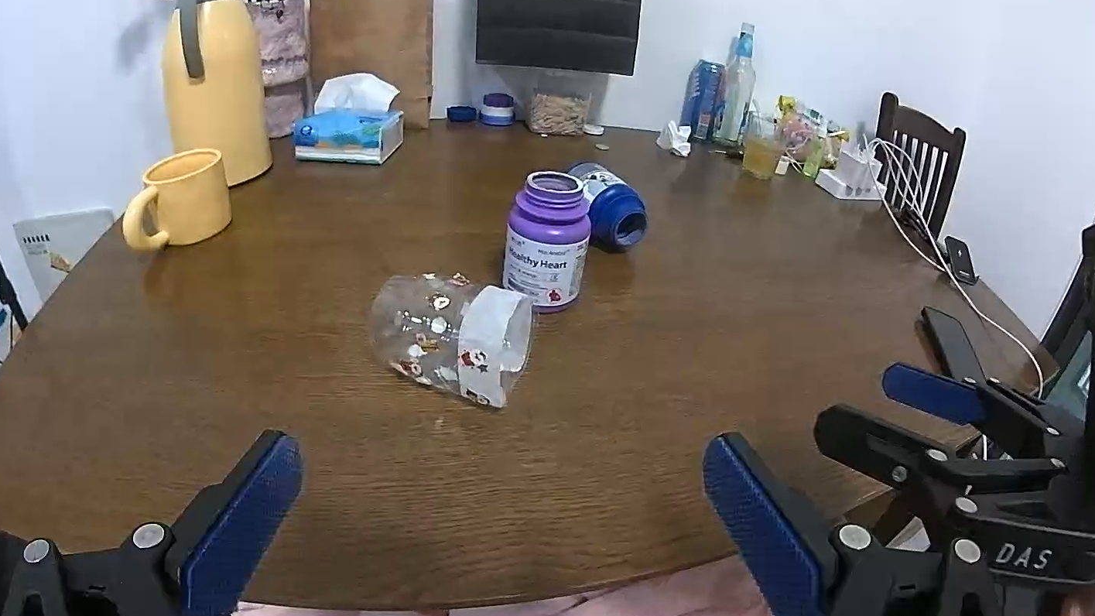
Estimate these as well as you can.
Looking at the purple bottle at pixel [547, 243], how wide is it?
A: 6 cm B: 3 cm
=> A
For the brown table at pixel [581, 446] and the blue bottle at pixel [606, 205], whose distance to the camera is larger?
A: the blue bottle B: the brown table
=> A
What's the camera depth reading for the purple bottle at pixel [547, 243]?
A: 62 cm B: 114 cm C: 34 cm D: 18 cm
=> C
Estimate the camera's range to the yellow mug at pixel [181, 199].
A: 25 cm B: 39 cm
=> B
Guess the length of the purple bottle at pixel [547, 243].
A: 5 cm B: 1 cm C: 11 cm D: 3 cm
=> C
